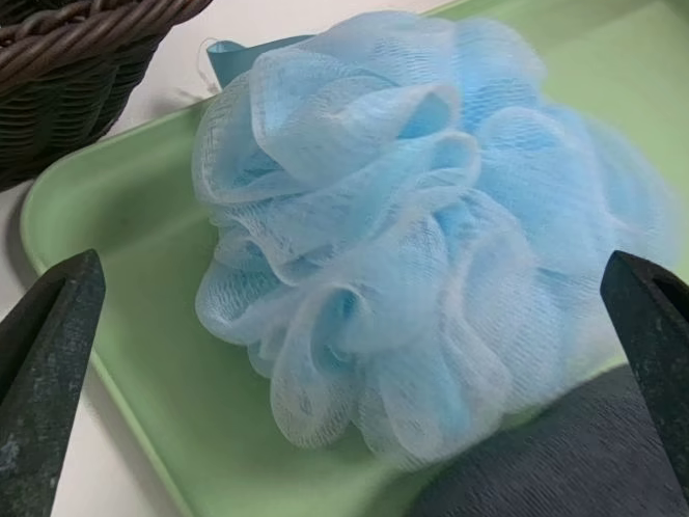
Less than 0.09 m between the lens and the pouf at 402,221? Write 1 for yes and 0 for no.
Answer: 0
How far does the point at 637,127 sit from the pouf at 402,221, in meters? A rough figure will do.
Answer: Measured in 3D, the distance from the pouf at 402,221 to the point at 637,127 is 0.23 m.
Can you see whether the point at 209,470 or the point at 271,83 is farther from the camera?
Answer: Depth comparison of the point at 209,470 and the point at 271,83: the farther is the point at 209,470.
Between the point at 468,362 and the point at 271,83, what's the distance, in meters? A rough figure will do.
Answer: Going straight from the point at 468,362 to the point at 271,83 covers 0.09 m.
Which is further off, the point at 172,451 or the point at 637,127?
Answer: Of the point at 172,451 and the point at 637,127, the one with the larger depth is the point at 637,127.
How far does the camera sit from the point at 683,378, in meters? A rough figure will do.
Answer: In camera coordinates, the point at 683,378 has a depth of 0.10 m.
